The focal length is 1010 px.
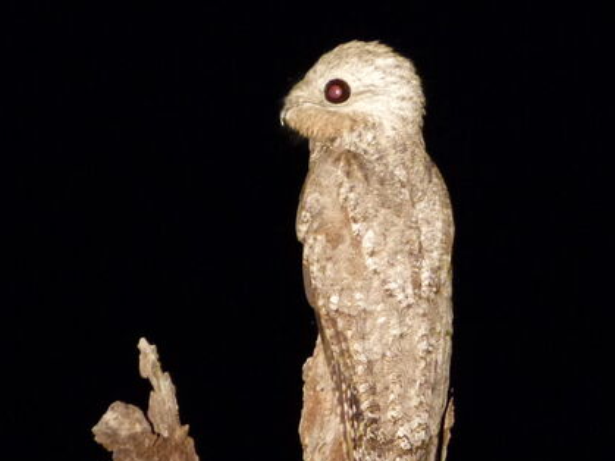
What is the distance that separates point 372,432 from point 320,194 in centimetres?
71

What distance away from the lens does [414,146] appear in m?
3.11

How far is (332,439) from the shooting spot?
121 inches

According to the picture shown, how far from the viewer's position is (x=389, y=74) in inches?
121

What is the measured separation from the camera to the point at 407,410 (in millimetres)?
2828

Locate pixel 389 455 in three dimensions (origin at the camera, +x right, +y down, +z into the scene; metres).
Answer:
(0.23, 0.63, 2.82)

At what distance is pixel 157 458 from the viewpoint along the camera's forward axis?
3.08m

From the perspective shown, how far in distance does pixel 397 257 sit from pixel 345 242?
15cm

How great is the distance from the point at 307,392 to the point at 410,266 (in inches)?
20.9

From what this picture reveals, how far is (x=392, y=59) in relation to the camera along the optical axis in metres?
3.09

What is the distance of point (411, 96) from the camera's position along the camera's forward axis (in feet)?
10.1

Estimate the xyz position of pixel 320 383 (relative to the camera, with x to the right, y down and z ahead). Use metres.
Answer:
(0.04, 0.47, 3.10)

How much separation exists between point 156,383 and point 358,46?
119 centimetres

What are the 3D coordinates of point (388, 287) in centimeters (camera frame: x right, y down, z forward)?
(23, 16, 289)

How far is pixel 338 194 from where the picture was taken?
2990 millimetres

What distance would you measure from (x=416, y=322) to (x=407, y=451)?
0.37m

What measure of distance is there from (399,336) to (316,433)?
454mm

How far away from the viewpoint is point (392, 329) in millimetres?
2863
